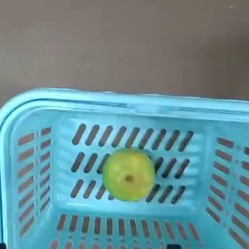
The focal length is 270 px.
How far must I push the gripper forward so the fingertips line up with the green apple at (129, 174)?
23.8 cm.

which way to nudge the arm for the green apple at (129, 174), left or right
Right.

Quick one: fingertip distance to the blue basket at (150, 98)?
16.3 cm.

